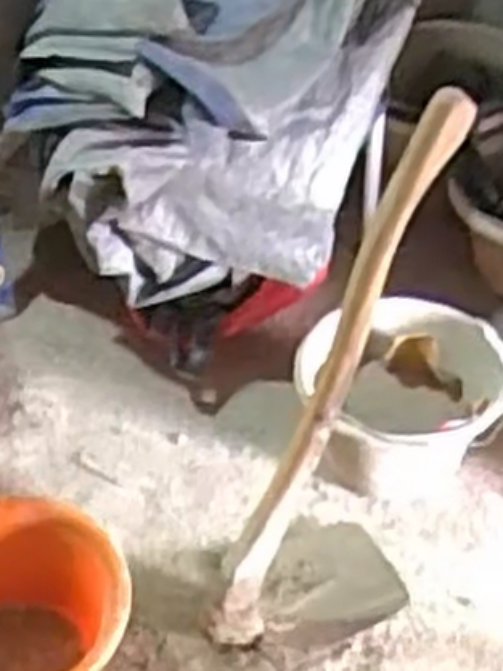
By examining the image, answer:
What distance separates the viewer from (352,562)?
4.876ft

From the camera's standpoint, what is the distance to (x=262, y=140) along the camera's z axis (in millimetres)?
1521

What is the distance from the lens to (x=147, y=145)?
1483mm

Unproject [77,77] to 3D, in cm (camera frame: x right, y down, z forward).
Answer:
(-20.9, -30.9, 148.5)

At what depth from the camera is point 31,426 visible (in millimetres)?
1638

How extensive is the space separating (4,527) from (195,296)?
0.47 m

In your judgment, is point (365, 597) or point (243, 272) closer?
point (365, 597)

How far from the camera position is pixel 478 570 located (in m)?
1.51

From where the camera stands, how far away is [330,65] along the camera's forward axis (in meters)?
1.53

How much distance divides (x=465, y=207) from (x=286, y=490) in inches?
25.55

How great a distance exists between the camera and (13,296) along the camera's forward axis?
1795mm

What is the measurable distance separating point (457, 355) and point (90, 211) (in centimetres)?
48.4

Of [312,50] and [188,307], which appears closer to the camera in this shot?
[312,50]

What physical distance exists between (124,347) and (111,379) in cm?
5.7

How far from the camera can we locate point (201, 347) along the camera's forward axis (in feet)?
5.42

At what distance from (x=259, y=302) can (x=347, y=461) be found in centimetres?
28.0

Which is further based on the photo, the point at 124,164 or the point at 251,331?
the point at 251,331

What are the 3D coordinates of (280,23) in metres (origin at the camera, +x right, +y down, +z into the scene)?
(0.033, -0.377, 1.530)

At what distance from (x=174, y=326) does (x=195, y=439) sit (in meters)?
0.16

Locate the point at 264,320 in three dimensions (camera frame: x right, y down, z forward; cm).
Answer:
(1.6, -2.0, 168.2)

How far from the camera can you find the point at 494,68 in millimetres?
1855
